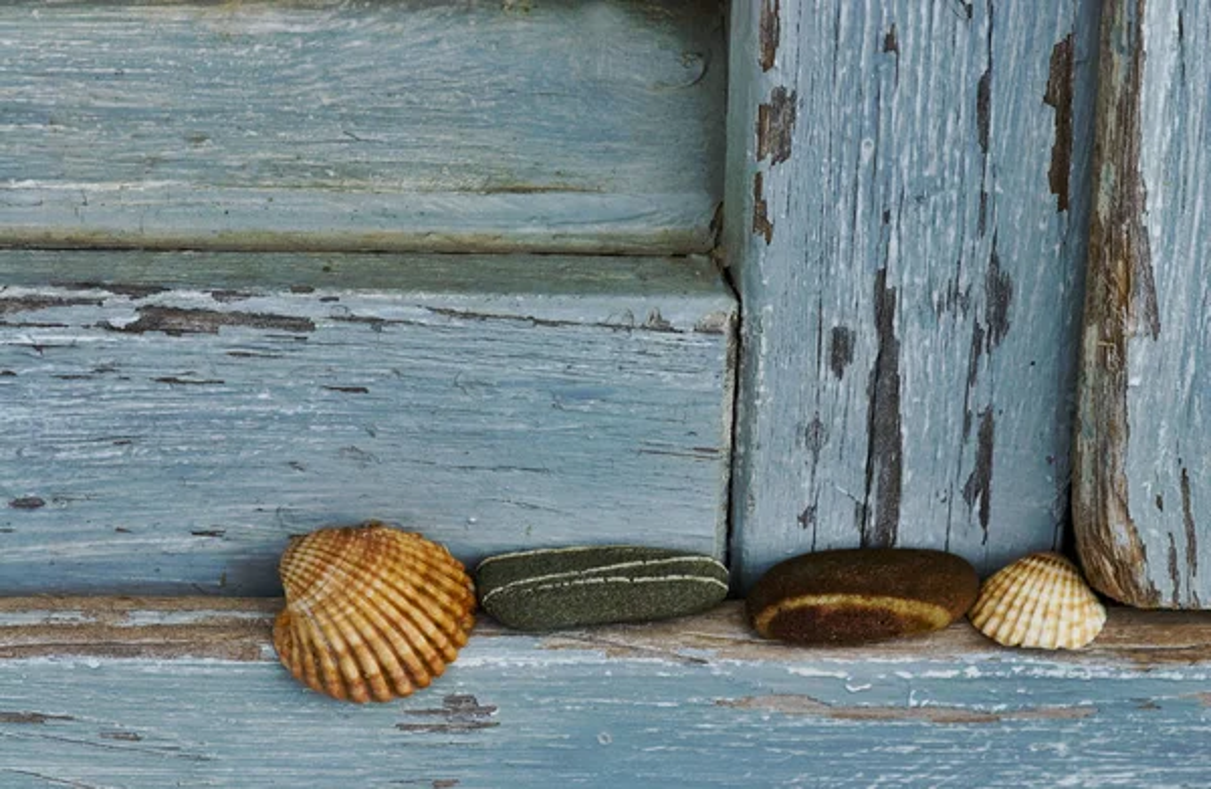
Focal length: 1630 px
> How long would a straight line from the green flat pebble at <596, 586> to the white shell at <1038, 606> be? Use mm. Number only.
108
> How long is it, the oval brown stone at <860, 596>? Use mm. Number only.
57
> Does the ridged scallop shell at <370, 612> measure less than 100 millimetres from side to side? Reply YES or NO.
YES
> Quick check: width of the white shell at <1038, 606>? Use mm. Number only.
32
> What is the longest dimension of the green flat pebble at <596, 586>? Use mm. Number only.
61
